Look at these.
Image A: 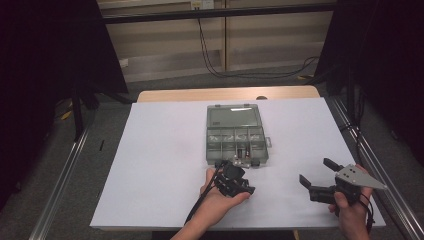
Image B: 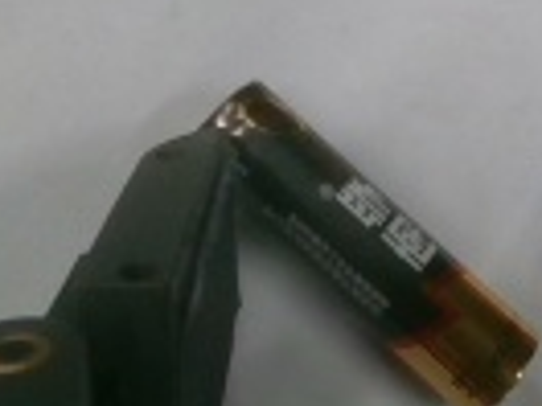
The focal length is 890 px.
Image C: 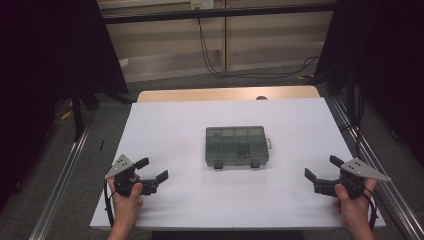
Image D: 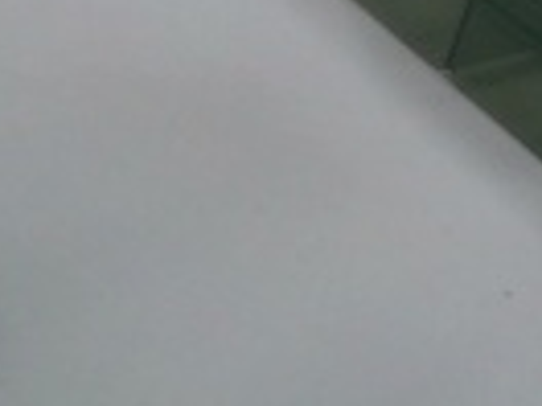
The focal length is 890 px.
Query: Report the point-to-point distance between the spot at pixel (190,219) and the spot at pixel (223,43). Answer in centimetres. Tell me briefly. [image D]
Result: 7.7 cm or so.
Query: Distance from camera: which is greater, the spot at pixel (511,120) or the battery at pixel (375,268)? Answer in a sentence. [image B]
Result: The spot at pixel (511,120) sits farther back.
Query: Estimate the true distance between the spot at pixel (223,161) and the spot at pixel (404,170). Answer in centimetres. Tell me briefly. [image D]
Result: Just about 4.9 cm.
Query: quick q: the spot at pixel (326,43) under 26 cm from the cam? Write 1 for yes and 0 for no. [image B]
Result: 1
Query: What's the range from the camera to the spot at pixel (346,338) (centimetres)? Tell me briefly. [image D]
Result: 19.3 cm from the camera.
